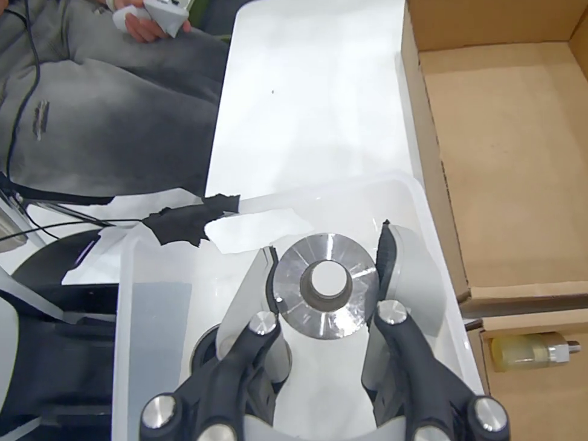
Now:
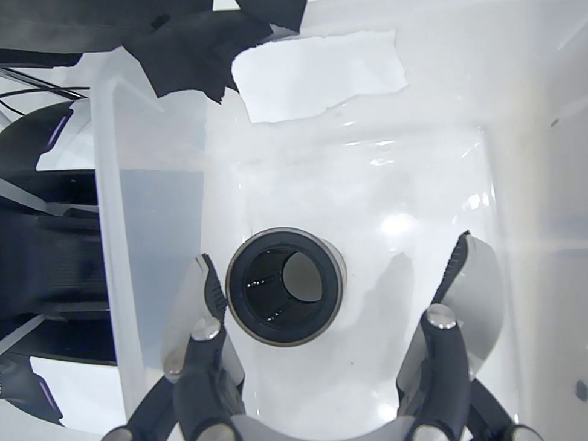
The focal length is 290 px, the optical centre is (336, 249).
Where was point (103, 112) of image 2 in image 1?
[127, 254]
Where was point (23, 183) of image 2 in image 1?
[48, 294]
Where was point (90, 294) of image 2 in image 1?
[88, 398]
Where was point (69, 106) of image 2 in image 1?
[98, 232]
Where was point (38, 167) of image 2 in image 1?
[63, 281]
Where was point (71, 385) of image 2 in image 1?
out of view
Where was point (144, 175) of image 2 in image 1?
[146, 292]
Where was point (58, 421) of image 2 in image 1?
out of view
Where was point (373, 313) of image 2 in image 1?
[313, 391]
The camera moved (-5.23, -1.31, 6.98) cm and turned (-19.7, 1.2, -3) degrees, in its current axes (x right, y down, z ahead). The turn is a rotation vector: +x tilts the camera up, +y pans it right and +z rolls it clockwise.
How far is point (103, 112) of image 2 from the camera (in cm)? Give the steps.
In image 1: (127, 254)
Lens distortion: too large to triangulate
Depth ≈ 10.4 cm
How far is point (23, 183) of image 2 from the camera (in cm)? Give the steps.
In image 1: (48, 294)
Lens distortion: too large to triangulate
Depth ≈ 45.9 cm
